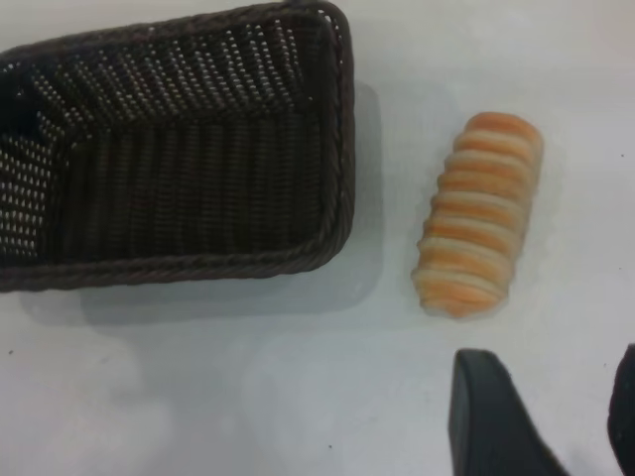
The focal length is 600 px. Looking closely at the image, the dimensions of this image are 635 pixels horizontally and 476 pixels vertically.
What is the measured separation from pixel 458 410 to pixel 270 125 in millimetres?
405

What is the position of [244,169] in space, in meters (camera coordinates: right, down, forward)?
(-0.055, -0.060, 0.487)

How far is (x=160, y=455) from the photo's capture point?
422 millimetres

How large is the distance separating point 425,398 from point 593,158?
20.5 cm

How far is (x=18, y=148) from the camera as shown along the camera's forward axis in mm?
486

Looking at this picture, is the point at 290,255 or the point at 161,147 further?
the point at 161,147

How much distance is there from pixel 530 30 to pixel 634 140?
122 millimetres

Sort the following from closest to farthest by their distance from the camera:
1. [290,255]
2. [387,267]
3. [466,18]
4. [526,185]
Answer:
[290,255] < [526,185] < [387,267] < [466,18]

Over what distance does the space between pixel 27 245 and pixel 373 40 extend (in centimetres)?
32.6

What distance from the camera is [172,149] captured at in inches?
20.11

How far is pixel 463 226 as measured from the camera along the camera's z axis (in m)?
0.38

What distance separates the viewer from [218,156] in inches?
19.56

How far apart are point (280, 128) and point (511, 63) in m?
0.19

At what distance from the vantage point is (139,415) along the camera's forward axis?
0.44 meters

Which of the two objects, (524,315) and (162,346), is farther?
(162,346)

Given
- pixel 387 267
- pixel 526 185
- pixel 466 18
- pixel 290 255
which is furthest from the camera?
pixel 466 18

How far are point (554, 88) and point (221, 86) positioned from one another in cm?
25.3

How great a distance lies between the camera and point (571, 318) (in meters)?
0.39

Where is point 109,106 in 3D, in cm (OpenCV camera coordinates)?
(-17.2, -11.6, 51.5)

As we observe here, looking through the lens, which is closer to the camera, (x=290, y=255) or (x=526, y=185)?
(x=290, y=255)

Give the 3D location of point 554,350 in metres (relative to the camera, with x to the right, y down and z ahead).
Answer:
(0.153, 0.068, 0.384)

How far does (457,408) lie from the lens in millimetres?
119

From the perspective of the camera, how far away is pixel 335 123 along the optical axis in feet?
1.25
